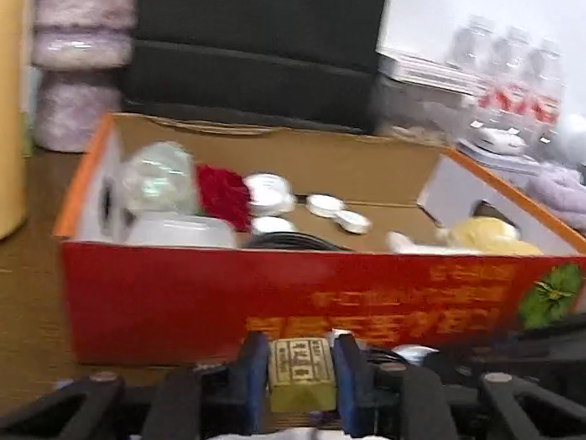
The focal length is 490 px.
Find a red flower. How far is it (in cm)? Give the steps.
Position in the image: (221, 190)
Edges: (199, 198), (249, 198)
Span in the image = 249 - 199 = 50 px
Real span ≈ 3.8 cm
Depth = focal length × real span / span in the image = 490 × 3.8 / 50 = 37.2 cm
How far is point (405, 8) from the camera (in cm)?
55.1
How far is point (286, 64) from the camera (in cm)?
46.0
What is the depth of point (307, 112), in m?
0.485
